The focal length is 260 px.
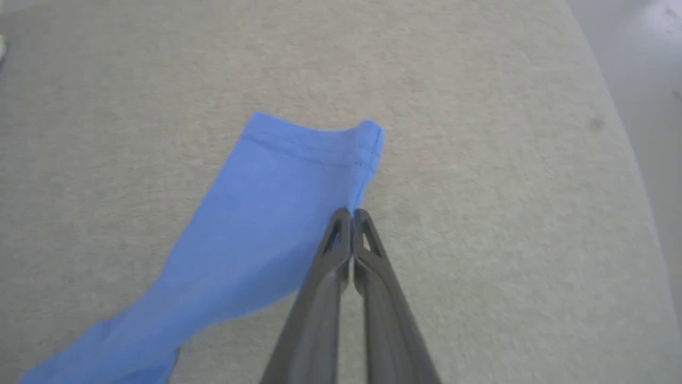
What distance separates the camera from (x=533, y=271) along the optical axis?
5.93 inches

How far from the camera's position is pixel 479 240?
15.7cm

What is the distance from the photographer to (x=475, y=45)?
0.19 meters

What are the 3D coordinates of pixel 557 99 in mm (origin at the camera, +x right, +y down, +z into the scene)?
(157, -67, 184)

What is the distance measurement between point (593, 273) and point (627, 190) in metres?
0.07

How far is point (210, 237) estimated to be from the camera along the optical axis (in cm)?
14.7

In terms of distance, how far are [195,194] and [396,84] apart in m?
0.15

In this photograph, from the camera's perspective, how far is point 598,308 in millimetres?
146

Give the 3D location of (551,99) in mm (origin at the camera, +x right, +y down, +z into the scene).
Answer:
(153, -66, 184)

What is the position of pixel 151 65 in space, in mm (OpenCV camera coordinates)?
(-127, -85, 172)

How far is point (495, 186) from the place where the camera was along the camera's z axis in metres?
0.17

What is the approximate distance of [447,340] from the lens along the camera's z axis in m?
0.14

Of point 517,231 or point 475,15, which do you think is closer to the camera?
point 517,231

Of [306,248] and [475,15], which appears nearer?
[306,248]

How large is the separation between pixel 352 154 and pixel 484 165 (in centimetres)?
8.9

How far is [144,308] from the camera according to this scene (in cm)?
13.5

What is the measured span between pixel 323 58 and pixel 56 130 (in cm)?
17.9

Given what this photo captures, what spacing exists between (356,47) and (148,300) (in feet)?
0.65

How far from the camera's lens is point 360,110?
0.17m

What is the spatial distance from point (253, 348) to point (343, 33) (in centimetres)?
20.4

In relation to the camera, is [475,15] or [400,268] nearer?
[400,268]
